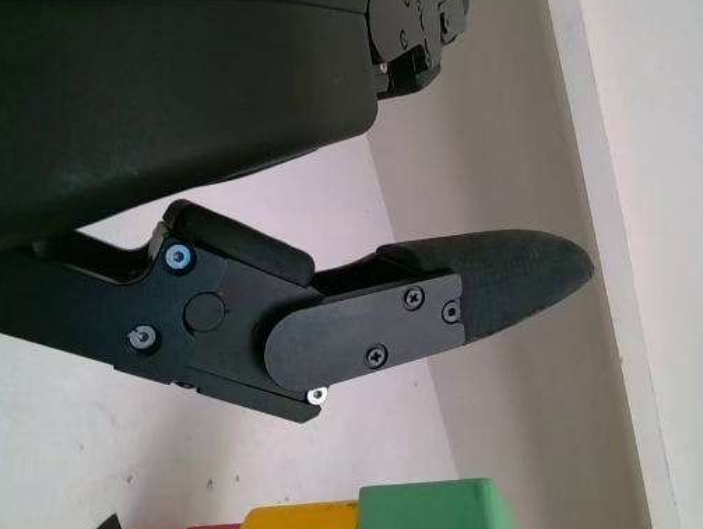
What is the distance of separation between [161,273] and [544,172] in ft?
1.655

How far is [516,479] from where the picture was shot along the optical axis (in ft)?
2.168

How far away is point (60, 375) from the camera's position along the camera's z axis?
20.3 cm

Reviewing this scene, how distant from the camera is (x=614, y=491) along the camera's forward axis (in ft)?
2.086

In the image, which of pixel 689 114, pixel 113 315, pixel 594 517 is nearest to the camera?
pixel 113 315

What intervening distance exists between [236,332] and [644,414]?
1.956 feet

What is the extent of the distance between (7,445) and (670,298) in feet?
1.833

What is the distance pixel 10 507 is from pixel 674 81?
54.4 centimetres

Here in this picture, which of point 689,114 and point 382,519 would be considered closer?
point 382,519

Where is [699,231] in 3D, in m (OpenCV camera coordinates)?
(0.321, -0.031, 0.516)

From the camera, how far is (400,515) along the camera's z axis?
0.198m

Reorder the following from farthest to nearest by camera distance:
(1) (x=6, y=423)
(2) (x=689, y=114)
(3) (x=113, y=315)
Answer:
(2) (x=689, y=114) > (1) (x=6, y=423) > (3) (x=113, y=315)

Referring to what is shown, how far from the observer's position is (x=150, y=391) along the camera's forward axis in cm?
24.7

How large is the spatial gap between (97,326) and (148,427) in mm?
188

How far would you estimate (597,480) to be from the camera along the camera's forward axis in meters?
0.635

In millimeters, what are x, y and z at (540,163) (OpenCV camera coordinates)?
(179, -96, 525)

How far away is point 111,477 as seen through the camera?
21.9 centimetres

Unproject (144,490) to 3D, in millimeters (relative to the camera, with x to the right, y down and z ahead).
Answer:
(-90, 98, 235)

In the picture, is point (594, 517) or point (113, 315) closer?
point (113, 315)

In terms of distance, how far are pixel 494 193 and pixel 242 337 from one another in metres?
0.494

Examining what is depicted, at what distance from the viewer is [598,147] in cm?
48.3

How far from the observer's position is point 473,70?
51.1cm

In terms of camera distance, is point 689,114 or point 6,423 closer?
point 6,423
